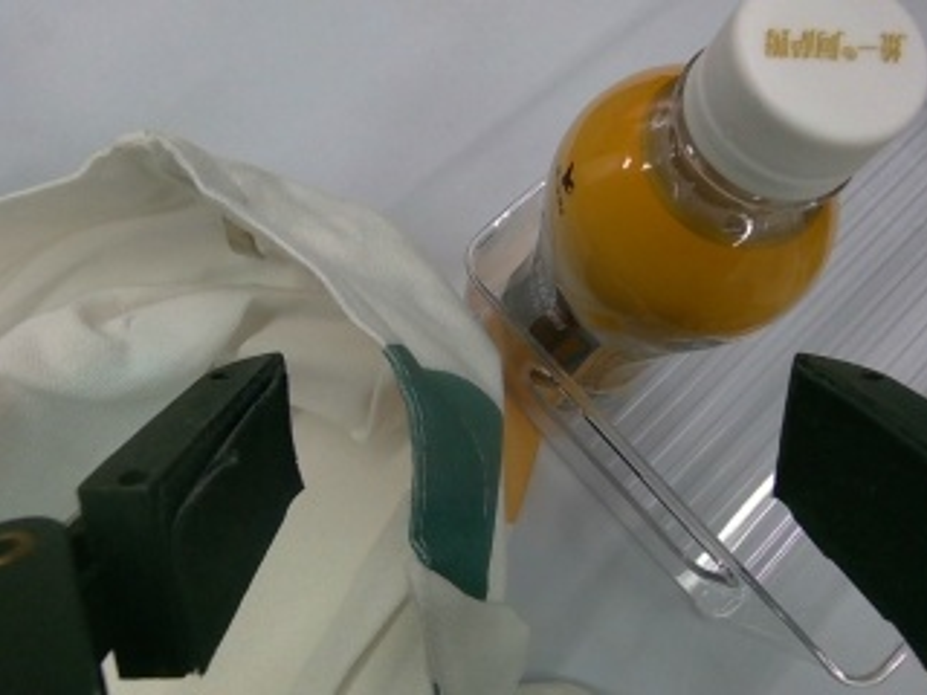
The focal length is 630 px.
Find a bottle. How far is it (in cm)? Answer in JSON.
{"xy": [708, 157], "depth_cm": 9.6}
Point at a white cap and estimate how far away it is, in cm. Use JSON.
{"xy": [806, 82], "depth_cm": 8.5}
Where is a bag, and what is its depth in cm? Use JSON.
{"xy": [99, 244], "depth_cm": 17.9}
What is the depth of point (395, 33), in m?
0.276
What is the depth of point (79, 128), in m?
0.250
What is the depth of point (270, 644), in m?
0.212
